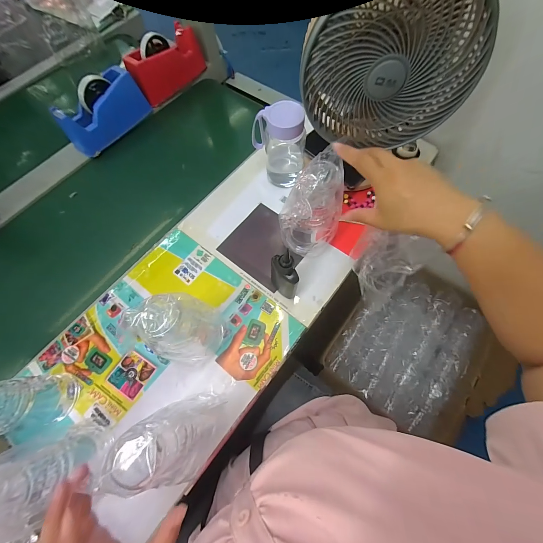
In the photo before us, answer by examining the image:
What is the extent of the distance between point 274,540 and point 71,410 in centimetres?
38.7

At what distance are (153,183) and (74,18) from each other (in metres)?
0.584

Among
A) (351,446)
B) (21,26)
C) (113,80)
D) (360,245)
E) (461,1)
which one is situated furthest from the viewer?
(21,26)

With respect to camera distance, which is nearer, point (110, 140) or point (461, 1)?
point (461, 1)

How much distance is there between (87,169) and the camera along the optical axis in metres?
0.608

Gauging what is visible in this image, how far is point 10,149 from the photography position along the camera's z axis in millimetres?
838

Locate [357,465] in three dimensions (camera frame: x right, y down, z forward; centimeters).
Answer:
(7.5, 17.0, 22.7)

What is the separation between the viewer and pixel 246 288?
0.486 metres

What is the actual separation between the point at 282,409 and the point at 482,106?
0.876 metres

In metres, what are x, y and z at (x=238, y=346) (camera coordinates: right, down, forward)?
(-0.056, 0.130, 0.448)

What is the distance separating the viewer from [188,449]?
0.305 metres

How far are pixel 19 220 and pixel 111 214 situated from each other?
0.605 feet

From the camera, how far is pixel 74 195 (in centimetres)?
59.9

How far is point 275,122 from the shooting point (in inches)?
17.37

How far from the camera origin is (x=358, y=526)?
18.9 cm

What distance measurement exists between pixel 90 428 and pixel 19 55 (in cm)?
107.2

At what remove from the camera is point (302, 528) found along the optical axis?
8.21 inches

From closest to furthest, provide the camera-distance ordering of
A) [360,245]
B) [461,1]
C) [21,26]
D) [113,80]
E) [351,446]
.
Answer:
[351,446], [461,1], [360,245], [113,80], [21,26]

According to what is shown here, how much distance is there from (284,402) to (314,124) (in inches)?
20.69

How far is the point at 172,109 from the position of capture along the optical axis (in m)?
0.723

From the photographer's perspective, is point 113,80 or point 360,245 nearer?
point 360,245

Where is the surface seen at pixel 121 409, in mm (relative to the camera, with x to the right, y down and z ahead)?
(-241, 221, 415)

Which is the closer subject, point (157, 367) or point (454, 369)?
point (157, 367)
